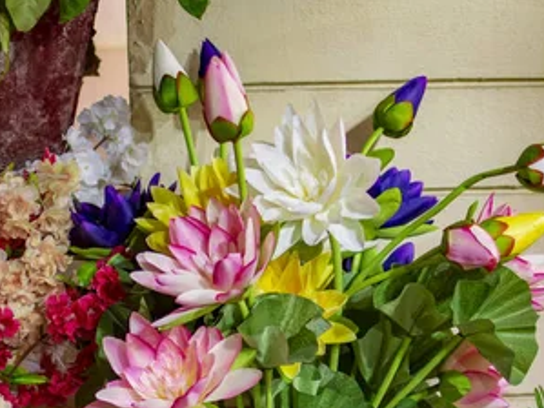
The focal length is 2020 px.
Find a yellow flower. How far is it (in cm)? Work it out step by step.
Location: (312, 290)
Opposite edges: (286, 254), (337, 343)
Span in pixels = √((337 − 286)² + (343 − 254)²) = 103 px
True span ≈ 9.4 cm
Depth = focal length × true span ÷ span in pixels = 2020 × 9.4 ÷ 103 = 184.3 cm
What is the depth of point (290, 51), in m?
2.09
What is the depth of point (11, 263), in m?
1.84
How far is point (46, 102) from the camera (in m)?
2.01
